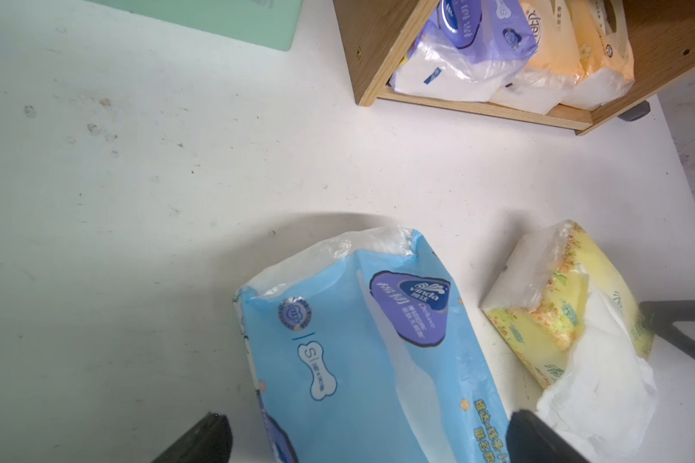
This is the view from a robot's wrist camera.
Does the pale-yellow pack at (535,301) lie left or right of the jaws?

Right

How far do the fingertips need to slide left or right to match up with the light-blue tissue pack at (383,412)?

Right 0.5 cm

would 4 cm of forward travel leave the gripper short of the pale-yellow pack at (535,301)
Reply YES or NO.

YES

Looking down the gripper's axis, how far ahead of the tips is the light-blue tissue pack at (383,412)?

1.8 cm

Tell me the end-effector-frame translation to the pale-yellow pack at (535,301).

Right 11.0 cm / down 2.5 cm / forward 10.1 cm

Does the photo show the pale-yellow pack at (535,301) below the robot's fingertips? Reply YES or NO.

NO

